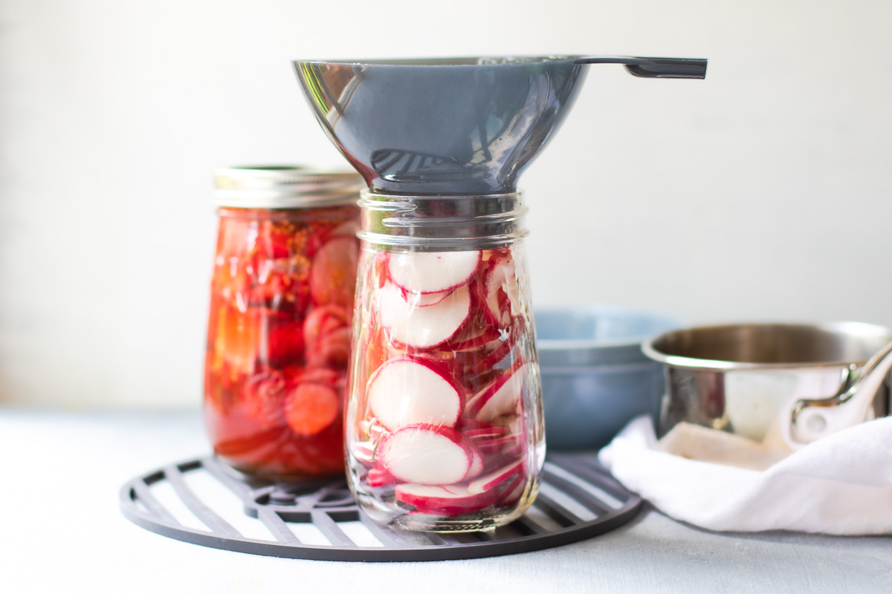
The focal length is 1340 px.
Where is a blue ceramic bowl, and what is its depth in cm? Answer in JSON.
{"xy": [597, 372], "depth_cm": 80.4}
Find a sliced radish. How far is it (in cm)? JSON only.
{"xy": [443, 499], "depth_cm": 64.4}
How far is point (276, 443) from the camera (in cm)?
73.2
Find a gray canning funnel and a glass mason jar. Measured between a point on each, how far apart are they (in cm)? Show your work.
Gray canning funnel: pixel (454, 113), depth ≈ 61.5 cm
Glass mason jar: pixel (444, 366), depth ≈ 63.4 cm
Gap in the image plane ≈ 11.8 cm
Depth gap = 63.4 - 61.5 = 1.9 cm
Distance = √(gap in the image plane² + depth gap²) = √(11.8² + 1.9²) = 12.0 cm
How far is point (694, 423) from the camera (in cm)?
74.2
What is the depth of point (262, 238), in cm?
72.7
